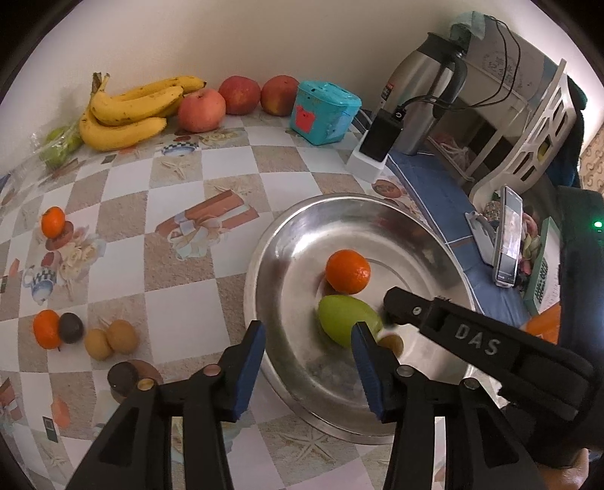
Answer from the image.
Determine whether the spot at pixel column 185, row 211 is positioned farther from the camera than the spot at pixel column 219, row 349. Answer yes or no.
Yes.

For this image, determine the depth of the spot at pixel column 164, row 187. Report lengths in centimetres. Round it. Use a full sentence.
The spot at pixel column 164, row 187 lies at roughly 22 cm from the camera.

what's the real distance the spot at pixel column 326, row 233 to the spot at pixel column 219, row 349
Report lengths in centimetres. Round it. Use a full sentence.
Measured point to point, the spot at pixel column 326, row 233 and the spot at pixel column 219, row 349 are 15 cm apart.

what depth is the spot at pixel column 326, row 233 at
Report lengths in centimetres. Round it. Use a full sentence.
The camera sees the spot at pixel column 326, row 233 at a depth of 23 cm.

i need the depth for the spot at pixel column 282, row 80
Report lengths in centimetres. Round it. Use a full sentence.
The spot at pixel column 282, row 80 appears at a camera distance of 31 cm.

